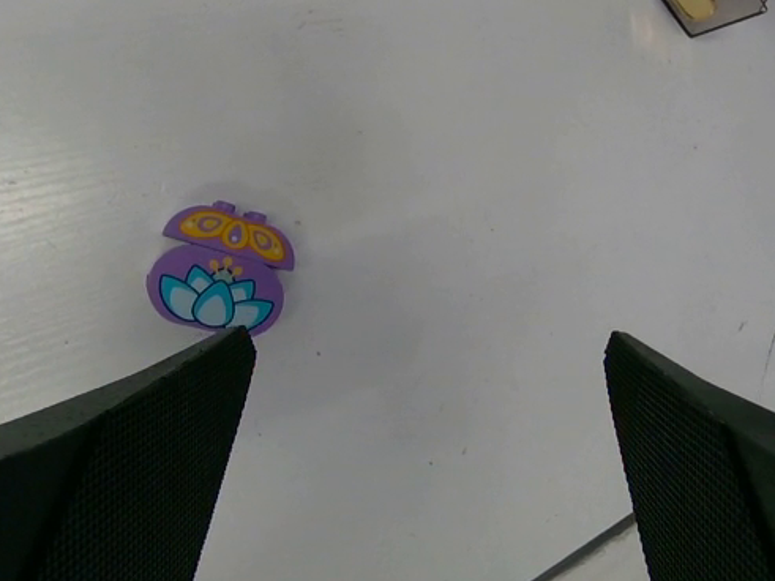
**Question:** Give me the width of the purple lego near 209,284, please. Answer in mm. Just the number.
**Answer:** 55

